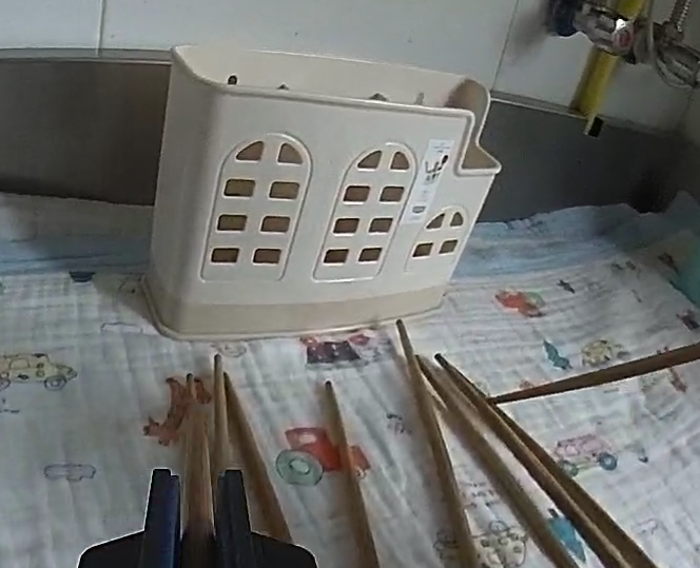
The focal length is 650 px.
**Depth to the spot at pixel (481,155), please.
Options: 39.3 centimeters | 109.9 centimeters | 65.7 centimeters**
39.3 centimeters

**Could you estimate how far the spot at pixel (471,170) is from the camera?
Options: 36.1 centimeters | 18.4 centimeters | 70.6 centimeters**
36.1 centimeters

**Report the point-to-point distance between the spot at pixel (280,466) and the spot at pixel (197,418).
Options: 2.4 centimeters | 4.4 centimeters**
4.4 centimeters

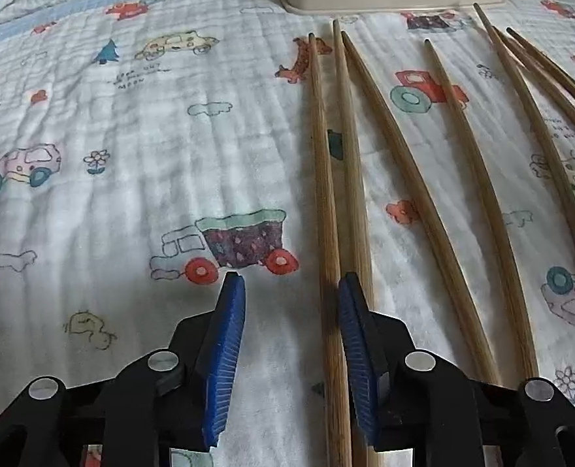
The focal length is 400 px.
**Depth to the spot at pixel (484,21), please.
Options: 22.9 centimeters | 11.0 centimeters**
22.9 centimeters

**Could you estimate how far the spot at pixel (537,392) is from the camera?
Options: 2.5 centimeters | 6.6 centimeters | 4.1 centimeters | 10.7 centimeters**
6.6 centimeters

**Report the point-to-point distance between the spot at pixel (347,13) and the spot at pixel (537,392).
Options: 51.1 centimeters | 24.5 centimeters | 106.6 centimeters**
24.5 centimeters

